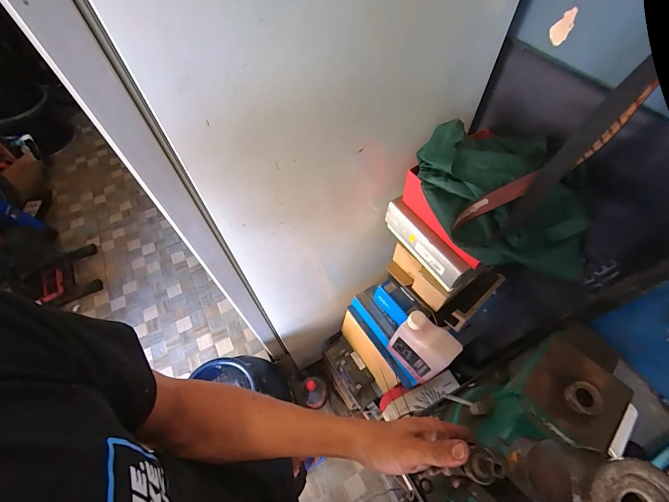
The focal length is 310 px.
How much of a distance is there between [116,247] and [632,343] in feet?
6.973

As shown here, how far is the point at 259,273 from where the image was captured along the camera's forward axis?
63.3cm

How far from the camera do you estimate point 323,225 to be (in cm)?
62.5

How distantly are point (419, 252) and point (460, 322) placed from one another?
0.746 feet

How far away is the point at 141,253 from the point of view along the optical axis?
1734mm

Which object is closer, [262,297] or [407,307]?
[262,297]

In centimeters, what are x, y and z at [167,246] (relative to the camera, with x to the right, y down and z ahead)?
(-94.5, -2.4, 176.1)

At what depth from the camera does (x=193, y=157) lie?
1.286ft

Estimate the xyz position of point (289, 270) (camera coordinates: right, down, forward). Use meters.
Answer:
(-0.099, 0.042, 0.690)

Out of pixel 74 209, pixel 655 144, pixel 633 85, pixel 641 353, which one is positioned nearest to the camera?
pixel 633 85

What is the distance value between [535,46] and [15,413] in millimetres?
700

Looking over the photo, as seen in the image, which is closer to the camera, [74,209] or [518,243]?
[518,243]

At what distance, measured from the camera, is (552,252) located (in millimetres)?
436

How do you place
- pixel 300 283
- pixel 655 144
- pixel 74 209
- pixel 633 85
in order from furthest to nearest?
pixel 74 209
pixel 300 283
pixel 655 144
pixel 633 85

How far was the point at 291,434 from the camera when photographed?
0.366 m

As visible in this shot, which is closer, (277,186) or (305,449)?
(305,449)

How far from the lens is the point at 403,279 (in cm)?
72.0

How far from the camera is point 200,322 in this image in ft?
5.017

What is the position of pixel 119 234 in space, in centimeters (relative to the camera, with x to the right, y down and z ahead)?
(-123.3, -9.3, 179.1)

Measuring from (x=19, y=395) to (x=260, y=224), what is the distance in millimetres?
373

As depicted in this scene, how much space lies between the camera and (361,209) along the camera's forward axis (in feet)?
2.199

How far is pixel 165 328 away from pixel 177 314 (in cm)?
9.2

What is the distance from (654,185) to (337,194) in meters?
0.461
